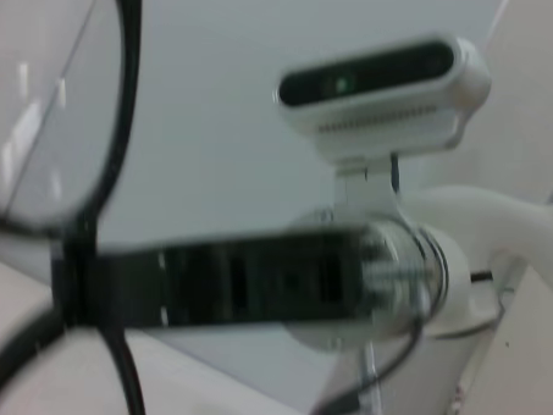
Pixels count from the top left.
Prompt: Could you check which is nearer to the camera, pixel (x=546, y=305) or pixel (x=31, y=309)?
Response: pixel (x=31, y=309)

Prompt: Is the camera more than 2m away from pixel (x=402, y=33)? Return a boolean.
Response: false

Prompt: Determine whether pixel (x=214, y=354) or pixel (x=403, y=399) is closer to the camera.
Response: pixel (x=214, y=354)

